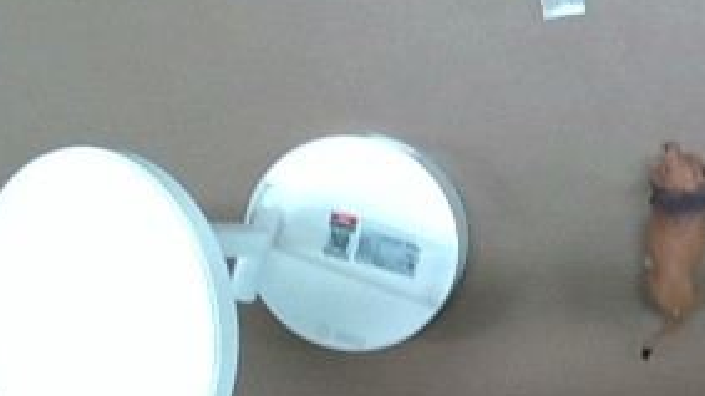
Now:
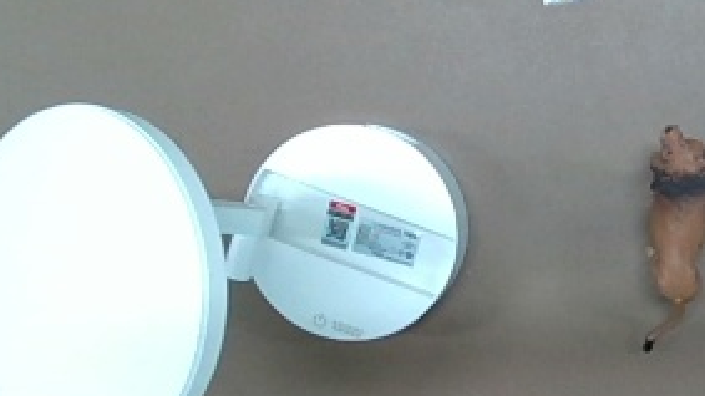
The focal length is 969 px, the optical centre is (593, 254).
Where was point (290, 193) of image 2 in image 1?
[291, 204]
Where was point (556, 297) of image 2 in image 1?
[555, 305]
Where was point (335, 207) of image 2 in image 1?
[336, 219]
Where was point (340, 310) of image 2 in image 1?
[342, 320]
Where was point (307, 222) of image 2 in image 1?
[309, 233]
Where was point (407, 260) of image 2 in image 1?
[408, 271]
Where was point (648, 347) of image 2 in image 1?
[646, 354]
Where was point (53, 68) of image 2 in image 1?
[53, 77]
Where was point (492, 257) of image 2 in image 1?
[491, 266]
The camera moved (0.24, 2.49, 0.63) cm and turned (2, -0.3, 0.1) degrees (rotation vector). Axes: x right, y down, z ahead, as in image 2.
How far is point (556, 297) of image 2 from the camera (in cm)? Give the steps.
Same point in image 1: (555, 305)
Lens distortion: small
Without the rotation = (555, 305) rotated by (-2, 0.3, -0.1) degrees = (560, 339)
Disparity in y = 339 - 297 = 42 px
Pixels from centre = 339 - 254 = 85 px
Depth = (focal length · move down - pixels from centre · move ahead) / disparity = (969 · 2.49 - 85 · 0.63) / 42 = (2412.81 - 53.55) / 42 = 2359.26 / 42 = 56.2 cm
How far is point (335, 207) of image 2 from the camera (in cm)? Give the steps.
Same point in image 1: (336, 219)
Lens distortion: small
Without the rotation = (336, 219) rotated by (-2, 0.3, -0.1) degrees = (342, 253)
Disparity in y = 253 - 207 = 46 px
Pixels from centre = 253 - 254 = -1 px
Depth = (focal length · move down - pixels from centre · move ahead) / disparity = (969 · 2.49 - (-1) · 0.63) / 46 = (2412.81 - (-0.63)) / 46 = 2413.44 / 46 = 52.5 cm
